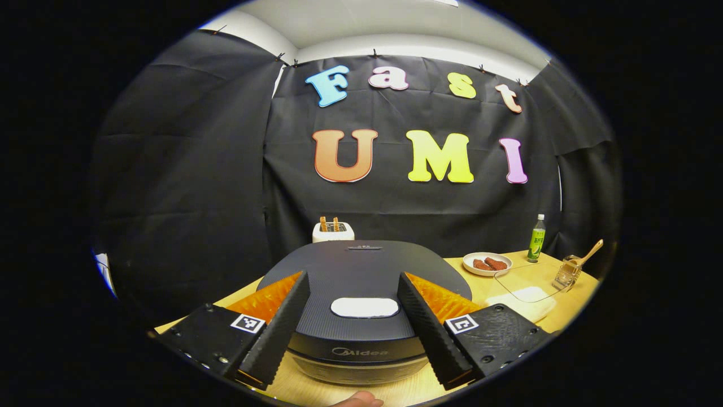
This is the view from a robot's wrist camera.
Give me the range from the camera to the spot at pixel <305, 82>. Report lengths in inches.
31.3 inches
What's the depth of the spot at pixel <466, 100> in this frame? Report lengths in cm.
73.6 centimetres
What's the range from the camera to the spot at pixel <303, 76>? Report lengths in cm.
79.1 centimetres
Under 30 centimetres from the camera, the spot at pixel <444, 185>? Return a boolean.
False
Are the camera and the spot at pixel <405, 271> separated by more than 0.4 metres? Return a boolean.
False
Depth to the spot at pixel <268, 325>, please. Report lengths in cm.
6.6 centimetres
